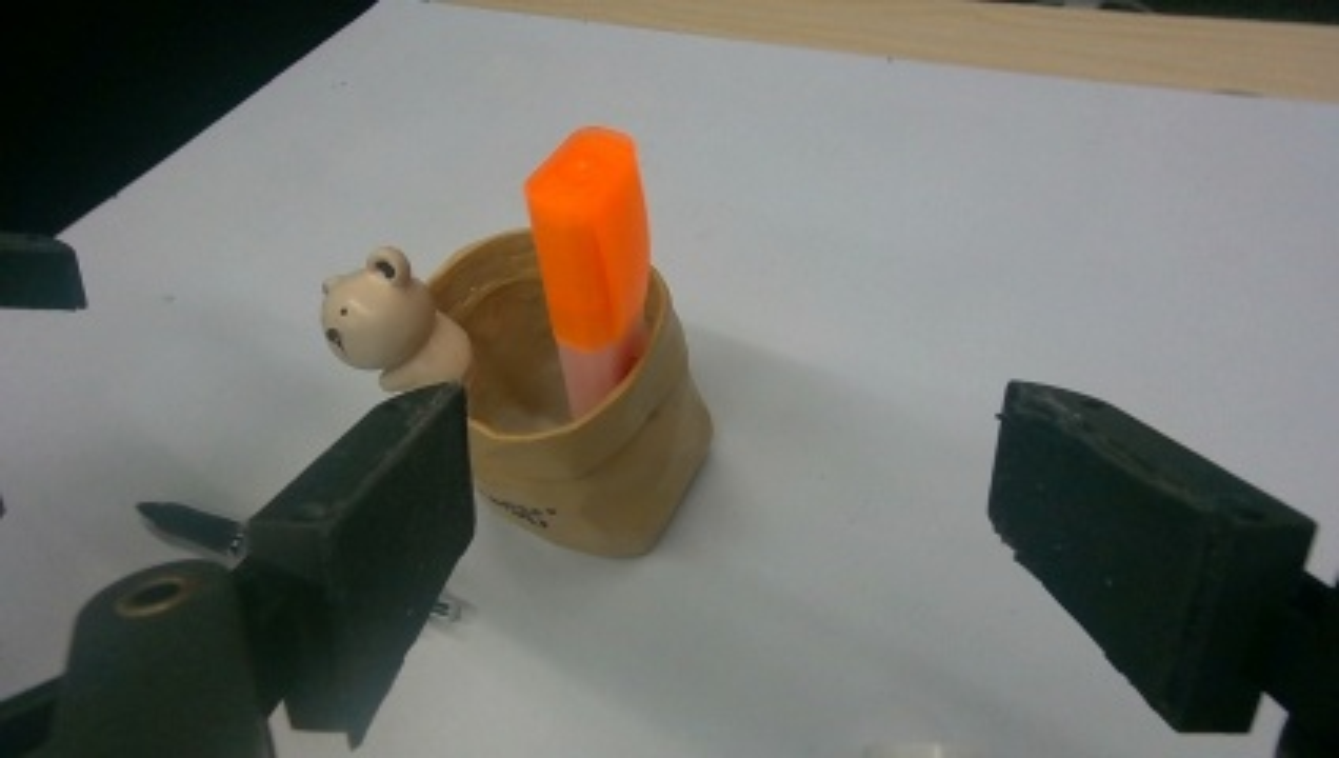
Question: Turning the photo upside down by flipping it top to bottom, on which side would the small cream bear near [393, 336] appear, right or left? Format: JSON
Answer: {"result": "left"}

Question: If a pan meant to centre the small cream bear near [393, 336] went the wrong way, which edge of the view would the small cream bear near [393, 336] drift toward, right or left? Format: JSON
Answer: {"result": "left"}

